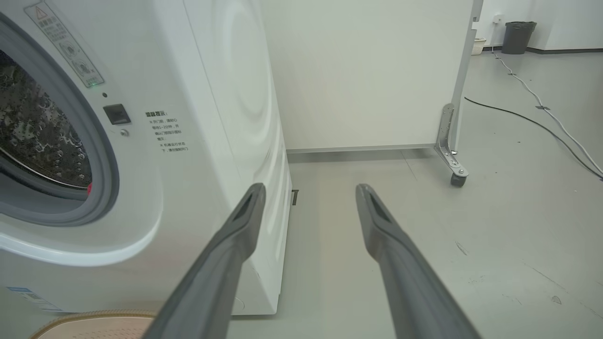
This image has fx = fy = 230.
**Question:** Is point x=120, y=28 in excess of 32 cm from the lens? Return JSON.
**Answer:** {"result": false}

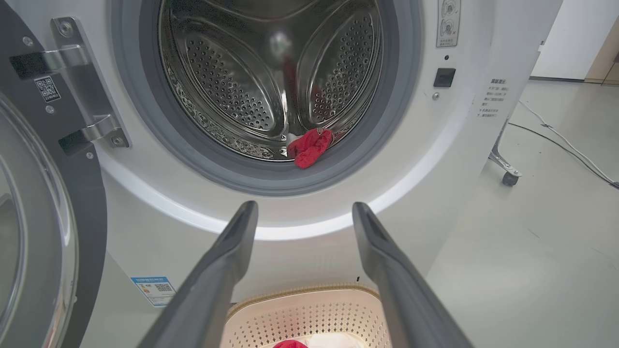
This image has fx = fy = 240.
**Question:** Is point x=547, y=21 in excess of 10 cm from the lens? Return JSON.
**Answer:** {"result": true}

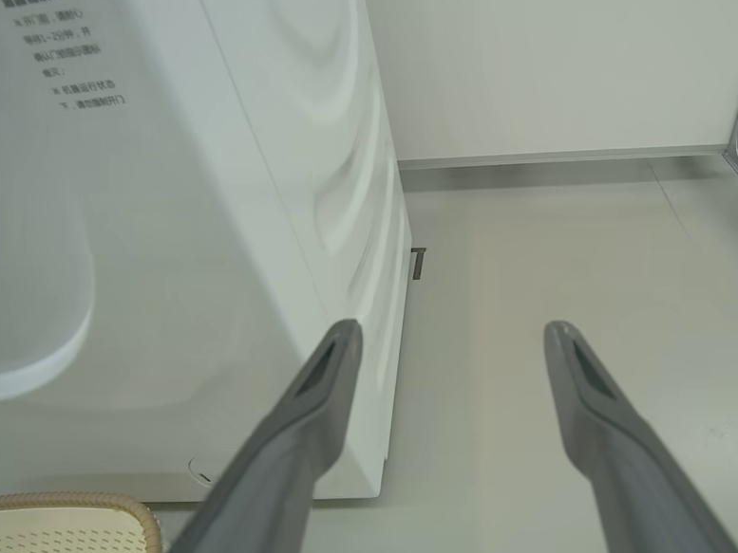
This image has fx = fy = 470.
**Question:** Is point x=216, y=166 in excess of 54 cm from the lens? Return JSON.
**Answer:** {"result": false}

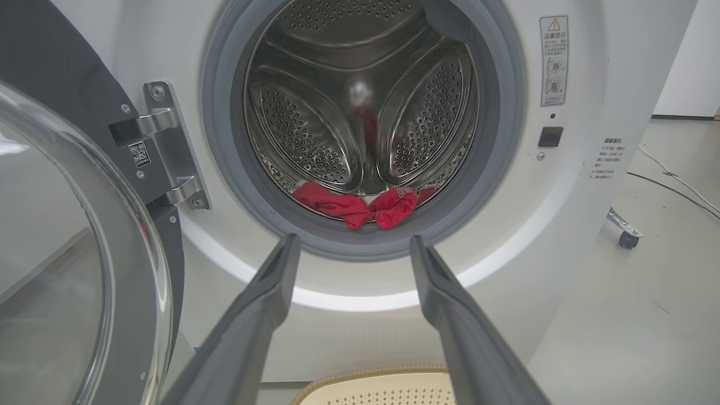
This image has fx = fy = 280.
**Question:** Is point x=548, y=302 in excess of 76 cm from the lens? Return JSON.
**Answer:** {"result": false}

